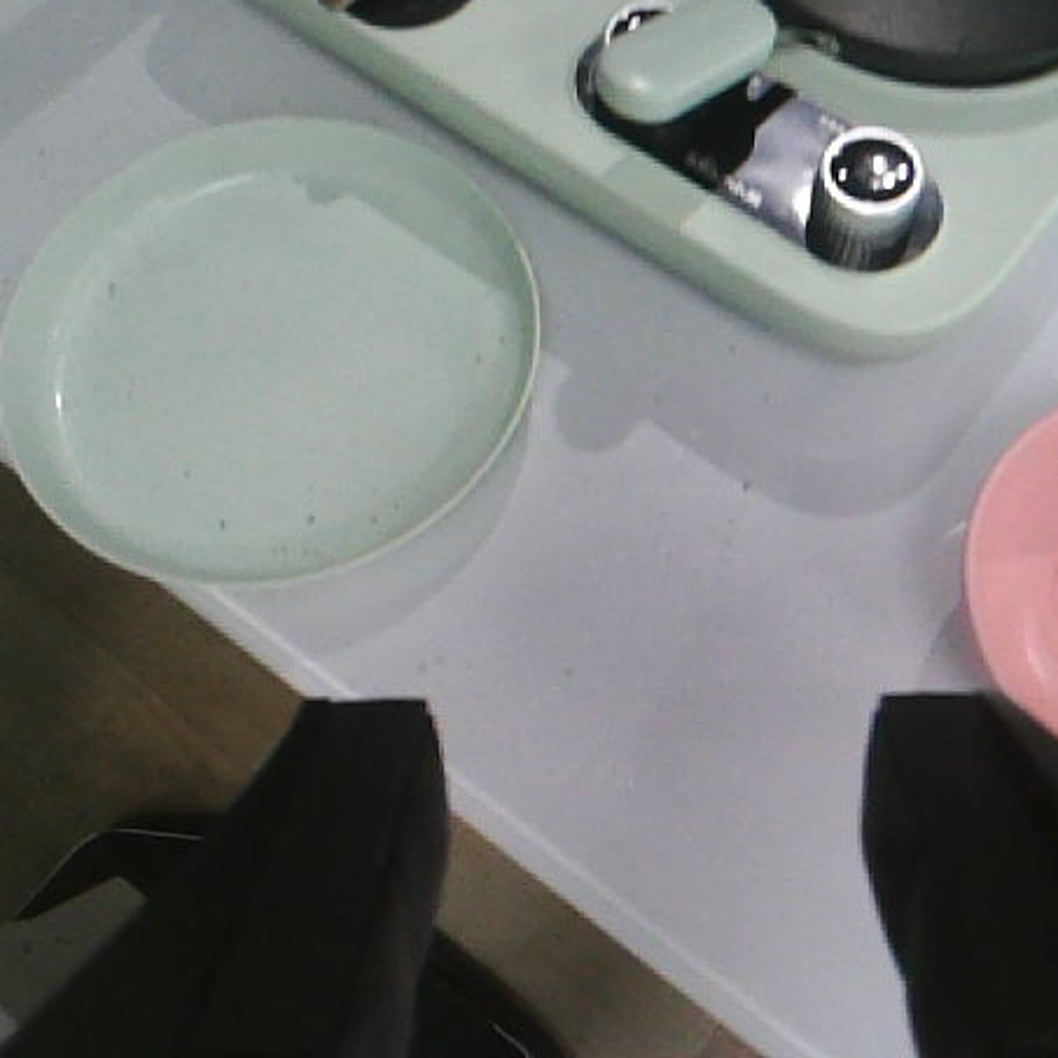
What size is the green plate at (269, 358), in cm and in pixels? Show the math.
Physical span ~ 18.4 cm
Opposite edges: (1, 351), (536, 351)
Span in pixels = 536 - 1 = 535 px
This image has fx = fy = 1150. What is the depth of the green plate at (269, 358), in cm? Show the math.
Depth = focal length * physical span / span in pixels = 1150 * 18.4 / 535 = 39.6 cm
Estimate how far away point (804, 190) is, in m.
0.373
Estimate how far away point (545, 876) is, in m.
0.357
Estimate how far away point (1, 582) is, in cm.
122.7
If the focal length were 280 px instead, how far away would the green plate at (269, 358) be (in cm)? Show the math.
Depth = focal length * physical span / span in pixels = 280 * 18.4 / 535 = 9.6 cm
